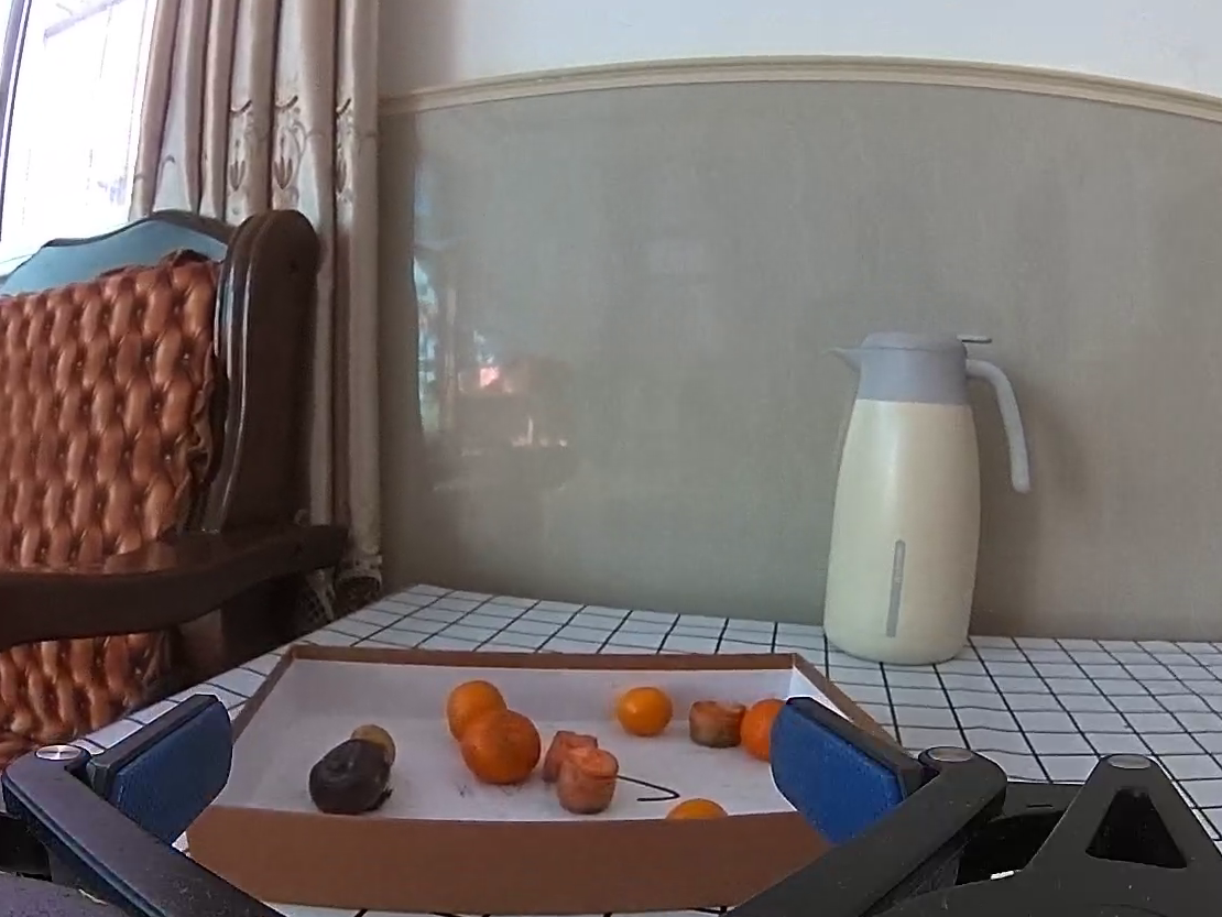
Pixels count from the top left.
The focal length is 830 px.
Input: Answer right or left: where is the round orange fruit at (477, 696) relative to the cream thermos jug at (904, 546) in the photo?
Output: left
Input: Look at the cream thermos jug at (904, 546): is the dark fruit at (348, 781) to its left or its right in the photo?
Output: left
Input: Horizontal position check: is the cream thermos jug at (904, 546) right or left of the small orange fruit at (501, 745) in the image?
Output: right
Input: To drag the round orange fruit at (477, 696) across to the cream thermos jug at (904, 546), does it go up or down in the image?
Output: up
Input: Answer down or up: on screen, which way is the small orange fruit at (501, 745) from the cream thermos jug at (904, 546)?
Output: down
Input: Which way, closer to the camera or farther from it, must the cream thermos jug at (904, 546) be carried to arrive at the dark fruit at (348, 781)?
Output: closer
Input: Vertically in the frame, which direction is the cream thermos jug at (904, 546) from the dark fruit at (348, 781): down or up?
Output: up
